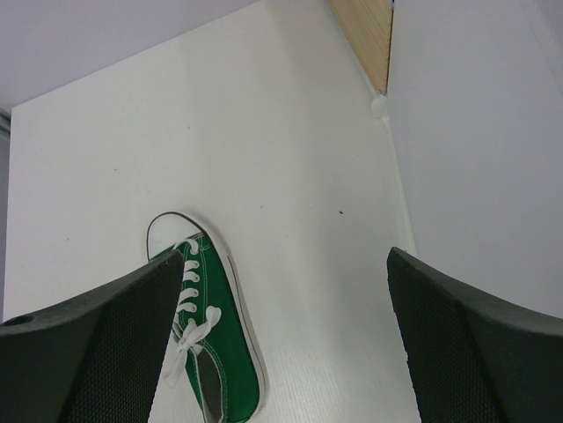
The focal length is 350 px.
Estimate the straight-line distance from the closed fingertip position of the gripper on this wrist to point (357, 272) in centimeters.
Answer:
26.6

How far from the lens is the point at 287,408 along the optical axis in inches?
14.26

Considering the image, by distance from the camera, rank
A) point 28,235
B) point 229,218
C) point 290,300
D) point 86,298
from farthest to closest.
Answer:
point 28,235 → point 229,218 → point 290,300 → point 86,298

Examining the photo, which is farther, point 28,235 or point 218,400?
point 28,235

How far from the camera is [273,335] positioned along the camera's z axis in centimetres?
39.2

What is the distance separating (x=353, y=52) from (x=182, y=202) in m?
0.332

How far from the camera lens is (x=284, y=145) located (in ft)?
1.569

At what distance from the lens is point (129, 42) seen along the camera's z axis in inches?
23.10

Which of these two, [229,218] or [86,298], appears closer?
[86,298]

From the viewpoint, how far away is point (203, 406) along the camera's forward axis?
0.314 metres

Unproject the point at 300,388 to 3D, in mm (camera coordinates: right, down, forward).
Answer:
(15, 187, 367)

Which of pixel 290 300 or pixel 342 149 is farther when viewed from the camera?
pixel 342 149

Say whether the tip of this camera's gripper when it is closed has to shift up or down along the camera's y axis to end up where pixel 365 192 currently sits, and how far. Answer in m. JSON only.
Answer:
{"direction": "up", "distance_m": 0.044}

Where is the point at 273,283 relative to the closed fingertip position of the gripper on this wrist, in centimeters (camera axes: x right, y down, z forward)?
(-1.5, 6.6, 26.5)

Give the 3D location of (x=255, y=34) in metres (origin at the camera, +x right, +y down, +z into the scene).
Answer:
(-0.051, -0.292, 0.564)

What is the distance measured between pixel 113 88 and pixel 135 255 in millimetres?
312

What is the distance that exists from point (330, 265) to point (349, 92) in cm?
24.7

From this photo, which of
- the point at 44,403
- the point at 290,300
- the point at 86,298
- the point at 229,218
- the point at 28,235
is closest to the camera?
the point at 44,403

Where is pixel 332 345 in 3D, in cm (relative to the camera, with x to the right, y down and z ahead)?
(5.0, 14.4, 37.6)

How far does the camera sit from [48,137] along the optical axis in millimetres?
582

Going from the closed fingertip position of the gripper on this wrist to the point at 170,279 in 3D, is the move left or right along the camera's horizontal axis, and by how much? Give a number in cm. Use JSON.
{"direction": "left", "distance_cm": 4.3}

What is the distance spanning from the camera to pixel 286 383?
1.218 ft

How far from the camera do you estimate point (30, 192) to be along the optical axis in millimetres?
547

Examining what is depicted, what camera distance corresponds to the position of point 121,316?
95 millimetres

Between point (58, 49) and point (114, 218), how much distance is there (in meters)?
0.312

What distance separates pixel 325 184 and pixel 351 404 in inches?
9.91

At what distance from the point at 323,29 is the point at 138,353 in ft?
1.820
